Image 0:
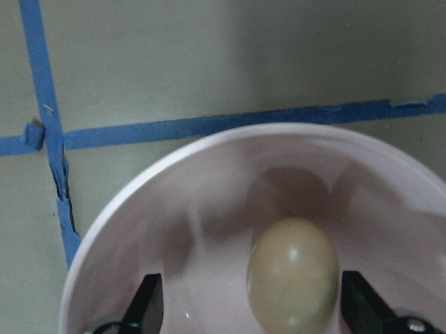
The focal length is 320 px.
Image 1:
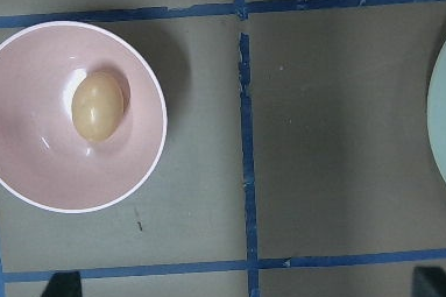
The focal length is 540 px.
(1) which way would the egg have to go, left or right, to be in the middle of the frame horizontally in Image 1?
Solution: Right.
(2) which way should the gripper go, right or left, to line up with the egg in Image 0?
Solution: Right.
